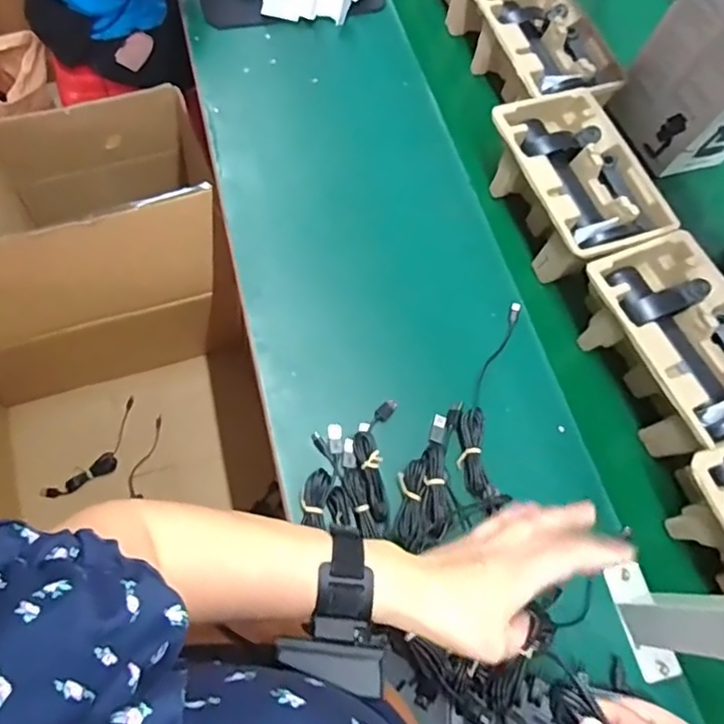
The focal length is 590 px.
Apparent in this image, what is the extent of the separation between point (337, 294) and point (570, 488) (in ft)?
1.114

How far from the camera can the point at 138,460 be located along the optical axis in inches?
42.40

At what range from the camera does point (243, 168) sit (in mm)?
772

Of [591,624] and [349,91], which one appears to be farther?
[349,91]

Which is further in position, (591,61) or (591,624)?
(591,61)

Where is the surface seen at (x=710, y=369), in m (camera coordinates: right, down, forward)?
(0.372, -0.001, 0.707)

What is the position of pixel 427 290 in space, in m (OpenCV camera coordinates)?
(0.082, -0.100, 0.792)

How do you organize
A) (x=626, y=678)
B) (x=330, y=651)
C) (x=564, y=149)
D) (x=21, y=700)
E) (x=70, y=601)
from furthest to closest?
(x=564, y=149) → (x=626, y=678) → (x=330, y=651) → (x=70, y=601) → (x=21, y=700)

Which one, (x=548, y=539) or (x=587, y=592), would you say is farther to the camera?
(x=587, y=592)

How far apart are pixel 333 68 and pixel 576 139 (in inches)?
14.45

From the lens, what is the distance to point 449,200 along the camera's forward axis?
83.2 centimetres

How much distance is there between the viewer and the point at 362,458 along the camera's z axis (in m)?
0.664

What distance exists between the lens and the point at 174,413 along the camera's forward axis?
43.72 inches

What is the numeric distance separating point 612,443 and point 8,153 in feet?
3.328

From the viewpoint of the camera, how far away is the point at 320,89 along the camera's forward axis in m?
0.849

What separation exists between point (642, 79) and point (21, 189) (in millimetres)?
1032

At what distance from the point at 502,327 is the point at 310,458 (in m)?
0.291

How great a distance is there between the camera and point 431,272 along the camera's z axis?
80.5 centimetres

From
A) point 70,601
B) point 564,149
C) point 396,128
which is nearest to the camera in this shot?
point 70,601

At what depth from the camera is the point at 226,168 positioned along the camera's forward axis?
2.494ft

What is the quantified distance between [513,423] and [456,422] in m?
0.067

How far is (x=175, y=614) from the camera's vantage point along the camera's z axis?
277mm

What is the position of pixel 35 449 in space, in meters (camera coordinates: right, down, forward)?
(-0.589, 0.153, 1.036)
